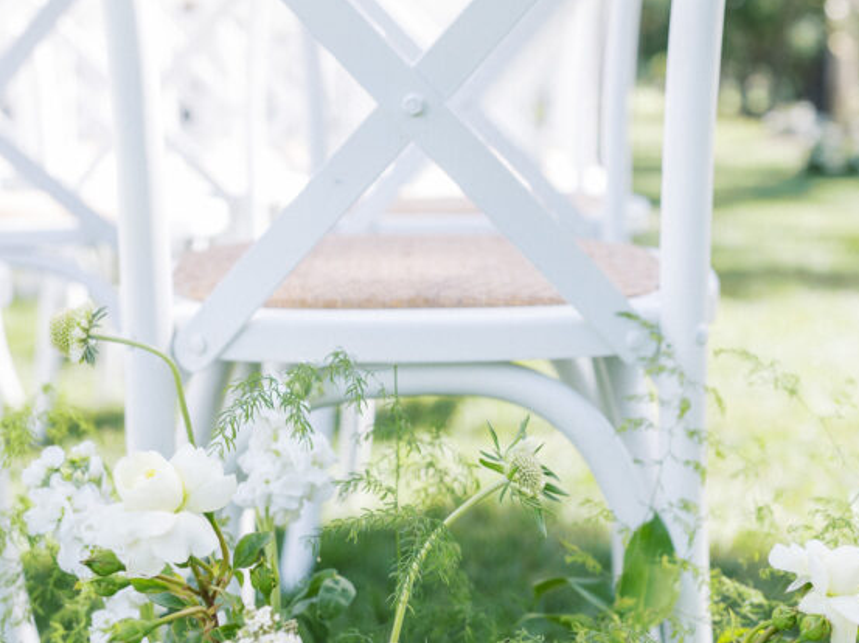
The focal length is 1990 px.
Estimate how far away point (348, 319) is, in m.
1.234
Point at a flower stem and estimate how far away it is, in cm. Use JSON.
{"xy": [407, 597], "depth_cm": 111.6}
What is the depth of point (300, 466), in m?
1.113
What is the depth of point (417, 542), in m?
1.146
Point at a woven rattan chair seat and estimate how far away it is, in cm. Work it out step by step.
Position in the image: (415, 272)
Endpoints: (176, 272), (657, 272)
Apparent span = 657 − 176 = 481 px
Physical span ≈ 33.2 cm
Distance from the camera = focal length × physical span / apparent span = 1990 × 33.2 / 481 = 137.4 cm
